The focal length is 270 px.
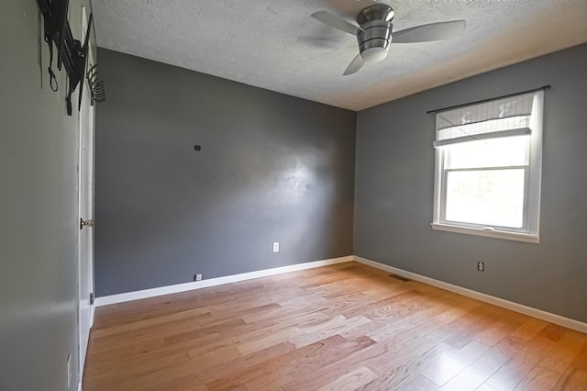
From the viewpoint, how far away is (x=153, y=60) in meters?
2.71

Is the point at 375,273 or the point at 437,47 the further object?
the point at 375,273

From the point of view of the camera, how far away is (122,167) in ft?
8.54

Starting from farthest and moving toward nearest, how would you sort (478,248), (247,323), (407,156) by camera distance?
(407,156) > (478,248) > (247,323)

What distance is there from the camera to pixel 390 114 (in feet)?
12.6

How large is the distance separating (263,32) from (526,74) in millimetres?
2532

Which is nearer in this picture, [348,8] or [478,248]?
[348,8]

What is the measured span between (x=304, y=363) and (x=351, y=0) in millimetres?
2465

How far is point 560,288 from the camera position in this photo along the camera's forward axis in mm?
2359

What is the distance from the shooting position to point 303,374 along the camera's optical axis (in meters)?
1.69

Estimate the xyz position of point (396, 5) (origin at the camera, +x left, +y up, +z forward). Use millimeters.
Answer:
(-716, 1314, 1846)

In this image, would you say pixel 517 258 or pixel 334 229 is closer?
pixel 517 258

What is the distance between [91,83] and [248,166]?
1.75 m

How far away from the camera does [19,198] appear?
64 centimetres

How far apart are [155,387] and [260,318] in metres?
0.99

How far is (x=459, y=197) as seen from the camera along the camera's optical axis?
3117 millimetres

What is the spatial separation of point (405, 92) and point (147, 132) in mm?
3146

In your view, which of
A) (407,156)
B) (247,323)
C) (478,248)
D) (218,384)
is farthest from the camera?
(407,156)

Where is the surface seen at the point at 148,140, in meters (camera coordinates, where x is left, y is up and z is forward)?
(1.48, 0.56, 2.71)

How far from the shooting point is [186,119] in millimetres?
2912

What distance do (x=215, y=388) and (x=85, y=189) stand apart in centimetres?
155

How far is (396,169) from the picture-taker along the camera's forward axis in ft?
12.3

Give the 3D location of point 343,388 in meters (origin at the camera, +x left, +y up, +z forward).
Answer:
(-0.30, -1.14, 1.57)
